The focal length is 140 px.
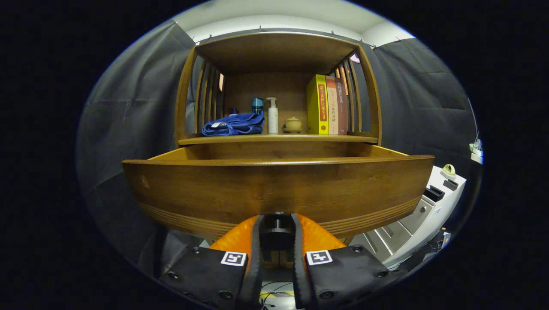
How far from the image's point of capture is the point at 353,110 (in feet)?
1.523

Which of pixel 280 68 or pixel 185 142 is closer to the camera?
pixel 185 142

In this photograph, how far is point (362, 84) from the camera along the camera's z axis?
3.016 feet

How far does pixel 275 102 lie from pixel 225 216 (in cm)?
62.7

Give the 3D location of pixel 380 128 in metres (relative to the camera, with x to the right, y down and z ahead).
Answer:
(0.284, -0.102, 0.305)

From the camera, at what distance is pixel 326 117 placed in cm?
48.9

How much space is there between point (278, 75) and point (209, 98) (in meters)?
0.378

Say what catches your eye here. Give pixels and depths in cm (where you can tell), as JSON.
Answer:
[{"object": "towel", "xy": [234, 123], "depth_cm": 41.1}, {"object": "drawer", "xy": [274, 189]}, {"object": "counter", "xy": [278, 143]}]

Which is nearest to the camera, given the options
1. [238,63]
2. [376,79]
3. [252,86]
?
[238,63]

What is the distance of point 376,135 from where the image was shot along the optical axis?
12.67 inches

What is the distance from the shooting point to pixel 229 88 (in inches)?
24.11

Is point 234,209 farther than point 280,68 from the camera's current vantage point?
No

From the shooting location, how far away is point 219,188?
0.494ft

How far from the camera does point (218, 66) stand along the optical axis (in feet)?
1.514

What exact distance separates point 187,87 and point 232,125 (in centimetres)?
22.7

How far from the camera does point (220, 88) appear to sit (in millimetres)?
563

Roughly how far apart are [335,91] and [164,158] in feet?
2.042

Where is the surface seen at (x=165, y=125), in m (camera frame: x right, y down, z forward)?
(-0.779, -0.281, 0.703)
